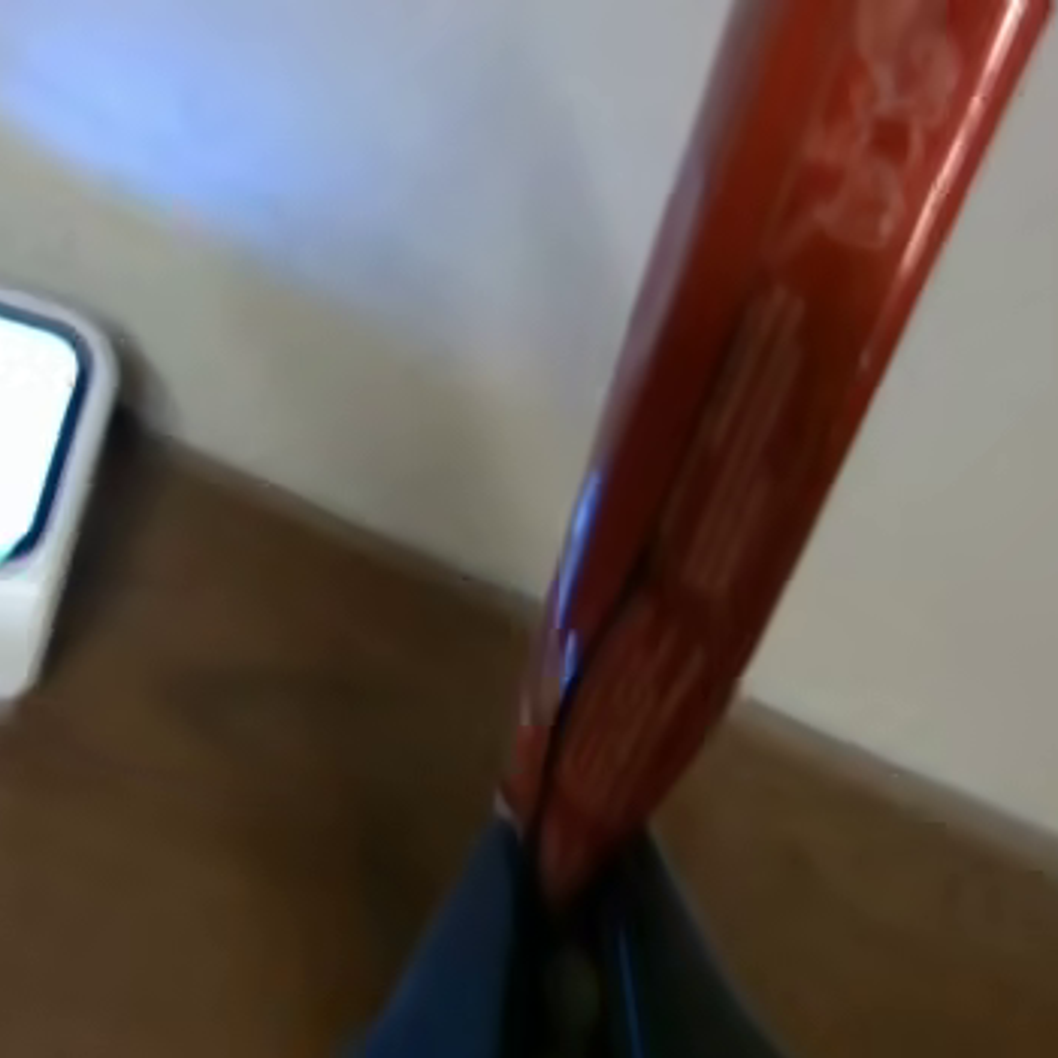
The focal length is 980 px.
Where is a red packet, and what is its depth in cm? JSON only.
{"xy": [856, 92], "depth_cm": 6.0}
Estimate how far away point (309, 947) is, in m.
0.360
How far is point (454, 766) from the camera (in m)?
0.426
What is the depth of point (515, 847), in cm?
8.7
